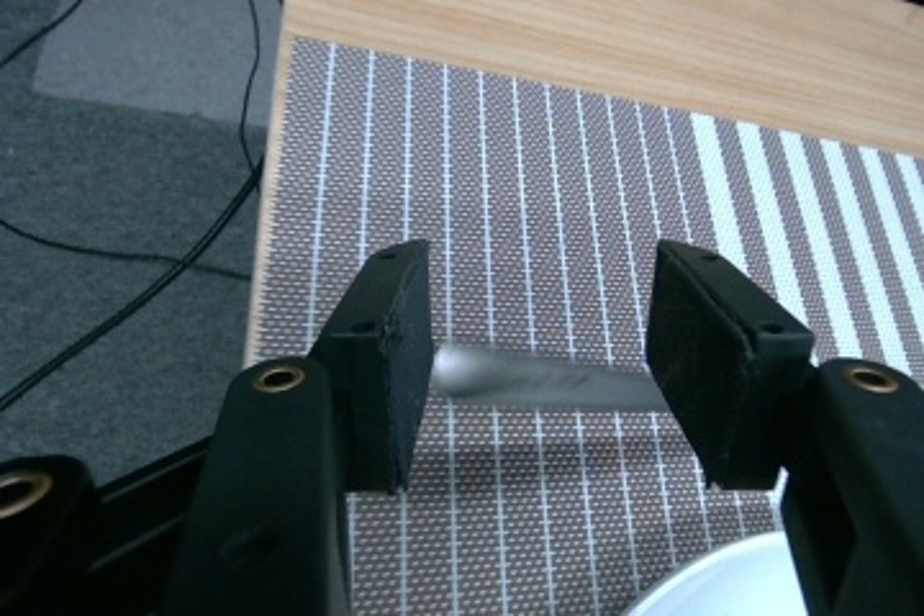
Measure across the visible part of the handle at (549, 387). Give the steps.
Real size ≈ 1.5 cm
Edges: (546, 409), (553, 361)
Apparent size = √((553 - 546)² + (409 - 361)²) = 49 px
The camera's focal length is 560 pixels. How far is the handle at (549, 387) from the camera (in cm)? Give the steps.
Depth = focal length × real size / apparent size = 560 × 1.5 / 49 = 17.1 cm
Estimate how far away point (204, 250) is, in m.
0.856
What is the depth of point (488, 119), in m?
0.200
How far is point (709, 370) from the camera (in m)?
0.089
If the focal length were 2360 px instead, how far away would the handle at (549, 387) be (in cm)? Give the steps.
Depth = focal length × real size / apparent size = 2360 × 1.5 / 49 = 72.2 cm
